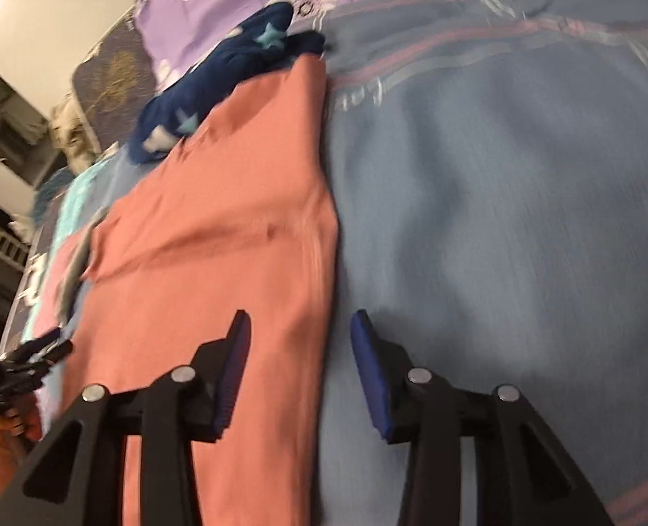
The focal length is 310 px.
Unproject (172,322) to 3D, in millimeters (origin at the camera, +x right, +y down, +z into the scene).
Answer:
(-114, 47, 211)

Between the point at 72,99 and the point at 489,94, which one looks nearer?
the point at 489,94

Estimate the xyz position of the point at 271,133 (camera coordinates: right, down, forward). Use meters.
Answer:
(-0.045, -0.112, 0.247)

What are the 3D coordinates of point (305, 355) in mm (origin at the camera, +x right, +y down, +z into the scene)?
(-8, 42, 136)

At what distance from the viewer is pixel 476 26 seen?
0.20 m

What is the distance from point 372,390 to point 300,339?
0.201 ft

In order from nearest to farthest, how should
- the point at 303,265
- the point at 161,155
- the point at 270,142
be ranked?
the point at 303,265 → the point at 270,142 → the point at 161,155

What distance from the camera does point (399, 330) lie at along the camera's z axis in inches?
4.96

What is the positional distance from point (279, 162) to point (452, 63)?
0.15m

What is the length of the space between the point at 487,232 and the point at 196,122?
363 mm

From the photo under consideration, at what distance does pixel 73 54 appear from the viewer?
80.9 cm

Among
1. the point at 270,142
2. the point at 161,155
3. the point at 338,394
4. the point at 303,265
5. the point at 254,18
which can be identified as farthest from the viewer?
the point at 161,155

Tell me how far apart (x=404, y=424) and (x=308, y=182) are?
0.16 meters

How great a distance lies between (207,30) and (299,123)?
0.83m

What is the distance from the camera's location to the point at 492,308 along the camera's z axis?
107mm

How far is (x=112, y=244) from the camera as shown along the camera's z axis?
13.87 inches

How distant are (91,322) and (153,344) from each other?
0.17m

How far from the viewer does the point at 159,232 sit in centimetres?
28.7

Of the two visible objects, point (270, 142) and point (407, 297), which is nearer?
point (407, 297)

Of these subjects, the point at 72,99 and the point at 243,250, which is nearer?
the point at 243,250

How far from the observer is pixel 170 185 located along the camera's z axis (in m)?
0.33

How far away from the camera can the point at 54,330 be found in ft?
0.98

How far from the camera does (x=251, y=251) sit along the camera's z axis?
199 mm
